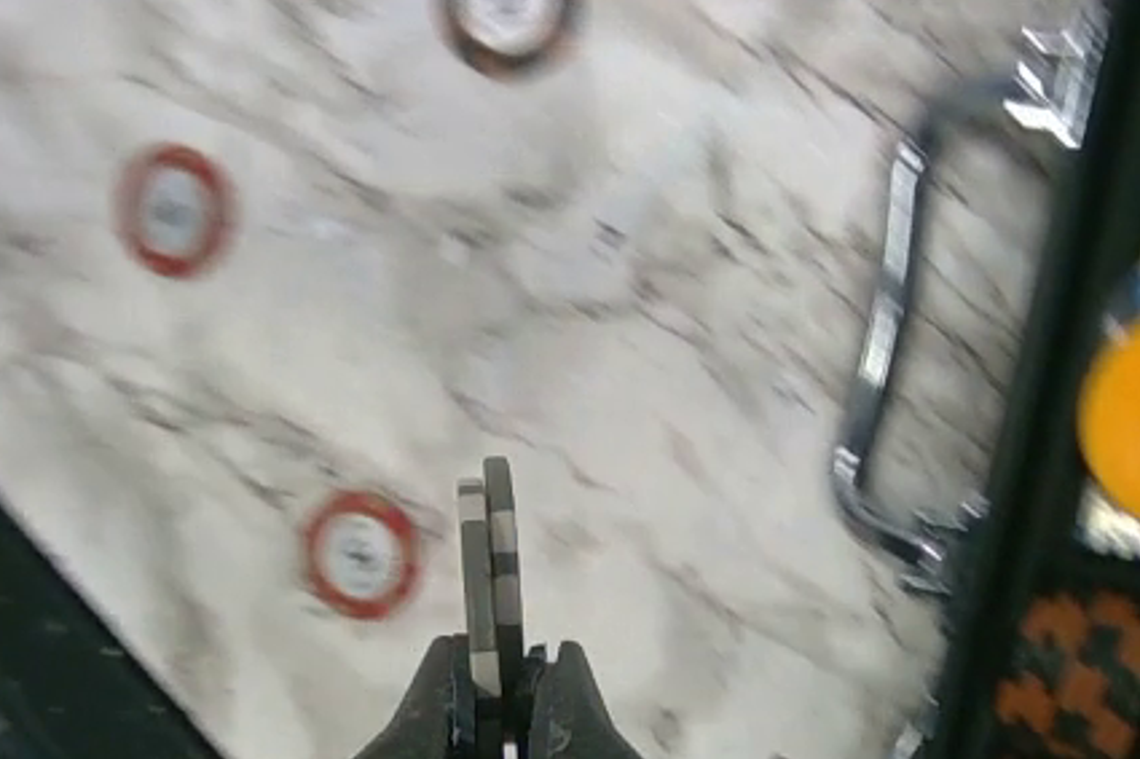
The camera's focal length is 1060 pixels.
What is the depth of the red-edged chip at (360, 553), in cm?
32.8
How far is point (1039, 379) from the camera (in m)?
0.22
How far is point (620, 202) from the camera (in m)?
0.28
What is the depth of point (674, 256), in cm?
27.9
